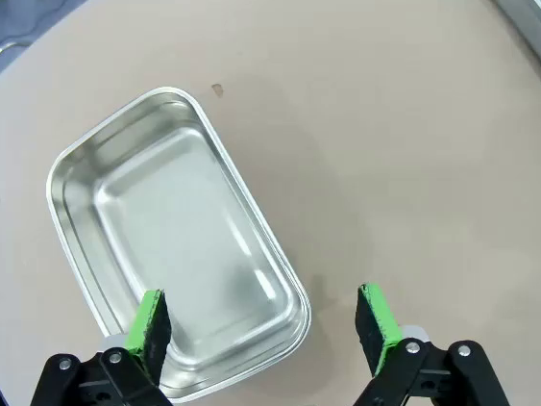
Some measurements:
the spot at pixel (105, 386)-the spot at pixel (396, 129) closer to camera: the spot at pixel (105, 386)
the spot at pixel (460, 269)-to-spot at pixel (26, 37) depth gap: 1081 millimetres
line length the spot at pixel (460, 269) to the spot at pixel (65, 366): 255 millimetres
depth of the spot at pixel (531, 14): 216 millimetres
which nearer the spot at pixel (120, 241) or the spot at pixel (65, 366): the spot at pixel (65, 366)
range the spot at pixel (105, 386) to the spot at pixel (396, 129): 244 millimetres
